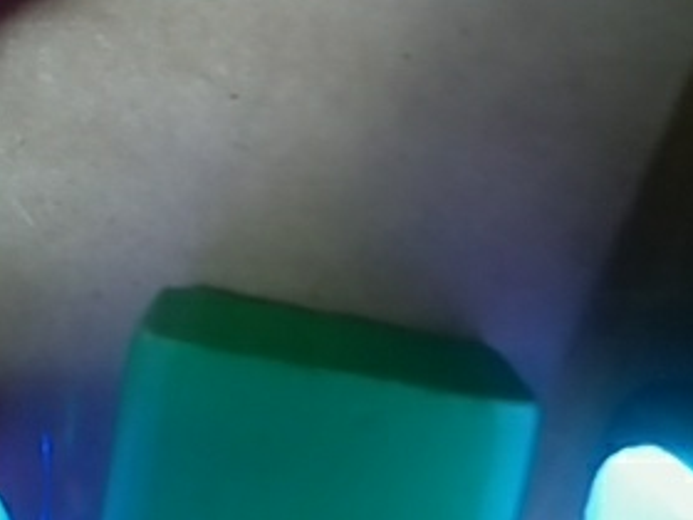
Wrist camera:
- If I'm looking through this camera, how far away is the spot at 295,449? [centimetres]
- Its depth is about 5.9 centimetres.
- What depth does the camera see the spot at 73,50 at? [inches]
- Close to 2.6 inches.
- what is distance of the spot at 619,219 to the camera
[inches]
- Its depth is about 2.8 inches.
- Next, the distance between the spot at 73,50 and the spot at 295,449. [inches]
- I'd say 1.5 inches.
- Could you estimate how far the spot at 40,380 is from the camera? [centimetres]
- 7.2 centimetres.
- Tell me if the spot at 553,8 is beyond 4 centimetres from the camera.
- Yes.
